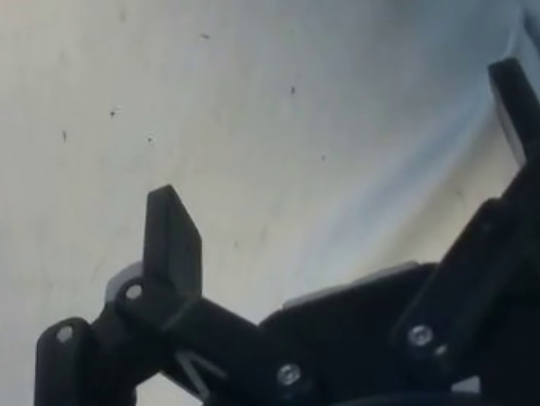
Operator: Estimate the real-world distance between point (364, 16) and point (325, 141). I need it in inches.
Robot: 2.8 inches
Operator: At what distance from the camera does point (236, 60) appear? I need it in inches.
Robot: 20.0 inches
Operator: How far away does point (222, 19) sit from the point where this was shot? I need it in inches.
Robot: 19.7 inches
